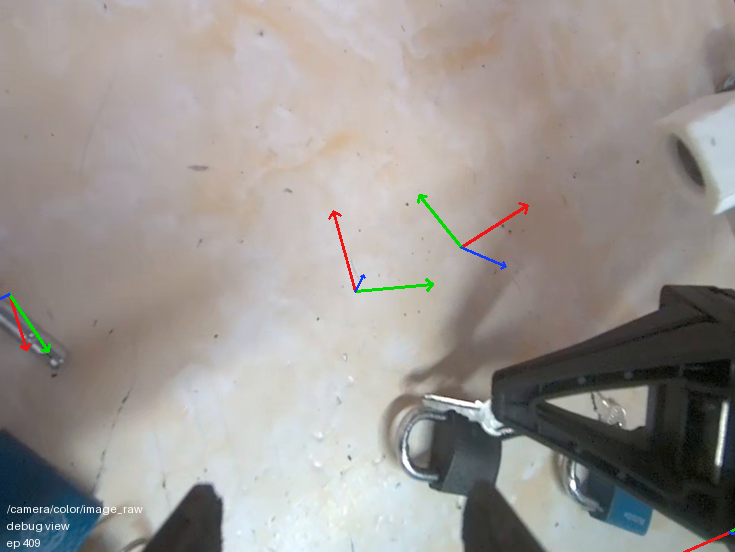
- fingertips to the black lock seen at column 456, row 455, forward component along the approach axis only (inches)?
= 2.9
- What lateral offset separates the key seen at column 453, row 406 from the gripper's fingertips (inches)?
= 1.9 to the right
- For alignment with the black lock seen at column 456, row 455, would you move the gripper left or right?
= right
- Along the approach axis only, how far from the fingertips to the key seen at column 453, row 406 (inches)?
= 3.4
